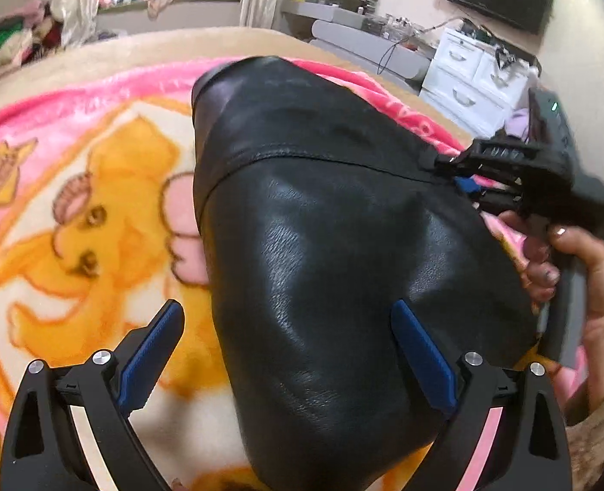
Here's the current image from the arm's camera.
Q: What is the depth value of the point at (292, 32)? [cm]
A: 212.3cm
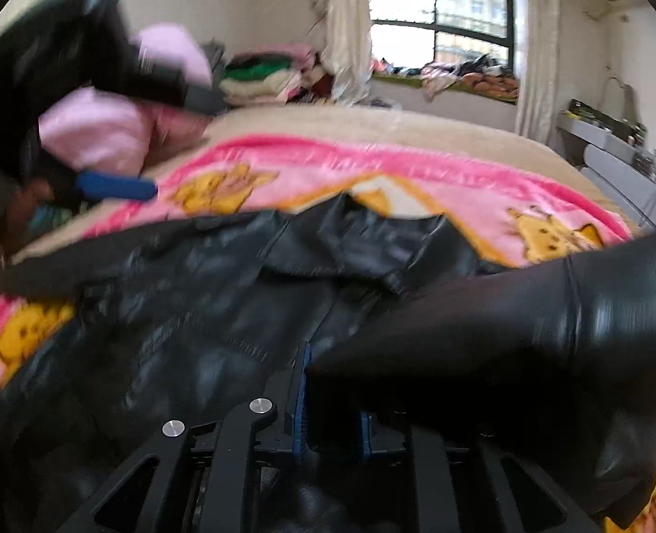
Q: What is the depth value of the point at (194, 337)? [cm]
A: 19.8cm
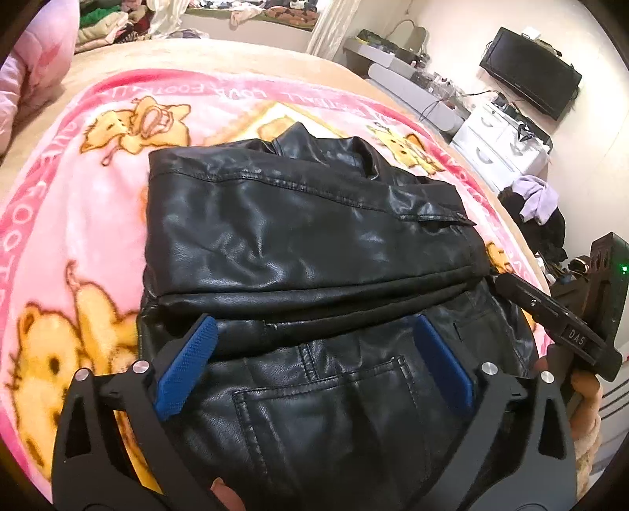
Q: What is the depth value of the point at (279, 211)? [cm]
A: 19.5cm
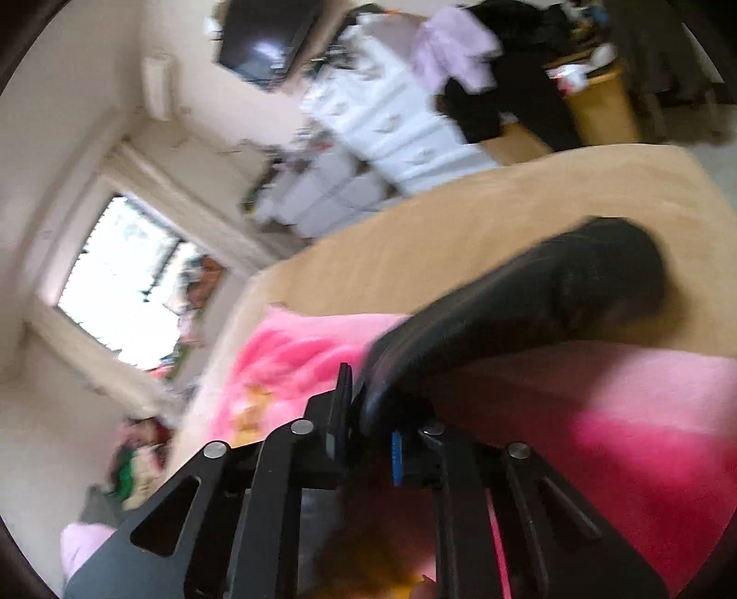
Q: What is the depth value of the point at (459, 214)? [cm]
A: 27.8cm
